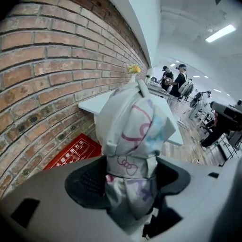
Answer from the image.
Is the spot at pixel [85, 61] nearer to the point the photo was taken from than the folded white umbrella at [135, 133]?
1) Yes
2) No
2

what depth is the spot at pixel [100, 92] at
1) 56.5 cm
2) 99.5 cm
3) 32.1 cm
1

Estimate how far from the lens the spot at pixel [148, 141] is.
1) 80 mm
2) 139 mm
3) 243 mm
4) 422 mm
1

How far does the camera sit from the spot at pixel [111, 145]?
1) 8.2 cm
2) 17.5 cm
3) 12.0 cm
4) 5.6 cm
1

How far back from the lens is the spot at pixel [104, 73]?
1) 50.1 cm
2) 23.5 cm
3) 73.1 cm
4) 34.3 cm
1

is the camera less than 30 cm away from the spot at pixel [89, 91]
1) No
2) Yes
1

